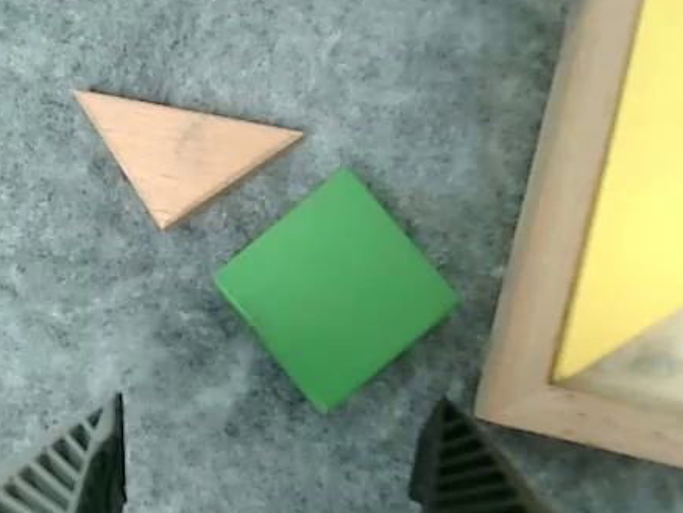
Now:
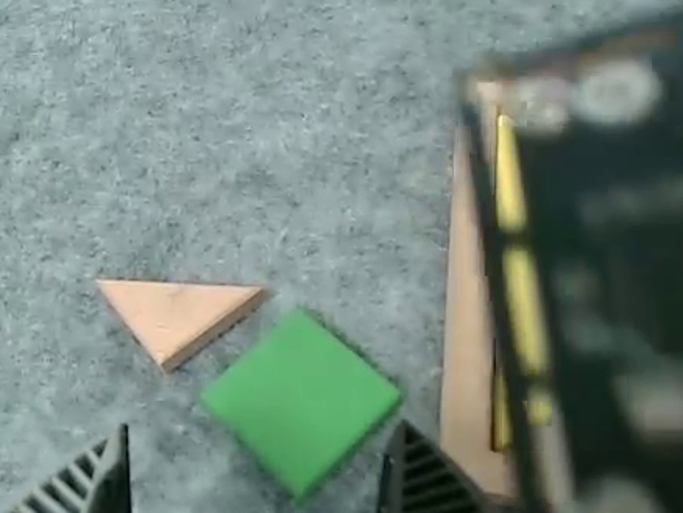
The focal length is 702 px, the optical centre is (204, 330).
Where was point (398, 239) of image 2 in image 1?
[486, 72]
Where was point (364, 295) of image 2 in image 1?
[427, 148]
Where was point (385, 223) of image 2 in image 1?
[474, 44]
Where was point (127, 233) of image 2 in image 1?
[114, 8]
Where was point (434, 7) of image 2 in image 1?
out of view
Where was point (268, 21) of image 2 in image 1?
out of view
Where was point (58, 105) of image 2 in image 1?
out of view
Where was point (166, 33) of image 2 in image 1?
out of view
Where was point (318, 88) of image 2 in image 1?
out of view
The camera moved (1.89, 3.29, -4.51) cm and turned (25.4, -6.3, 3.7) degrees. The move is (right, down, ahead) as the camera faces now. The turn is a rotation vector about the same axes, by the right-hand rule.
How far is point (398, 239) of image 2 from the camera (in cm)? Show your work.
Match in image 1: (486, 72)
Lens distortion: small
Corrected for the turn = (486, 72) rotated by (-25.4, 6.3, -3.7) degrees = (552, 370)
Parallax in x = 552 - 398 = 154 px
Pixels from centre = 552 - 204 = 348 px
Depth = (focal length × move right - pixels from centre × move ahead) / parallax = (702 × 1.89 - 348 × (-4.51)) / 154 = (1326.78 - (-1569.48)) / 154 = 2896.26 / 154 = 18.8 cm
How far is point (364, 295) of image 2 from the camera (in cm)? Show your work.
Match in image 1: (427, 148)
Lens distortion: small
Corrected for the turn = (427, 148) rotated by (-25.4, 6.3, -3.7) degrees = (509, 447)
Parallax in y = 447 - 295 = 152 px
Pixels from centre = 447 - 330 = 117 px
Depth = (focal length × move down - pixels from centre × move ahead) / parallax = (702 × 3.29 - 117 × (-4.51)) / 152 = (2309.58 - (-527.67)) / 152 = 2837.25 / 152 = 18.7 cm
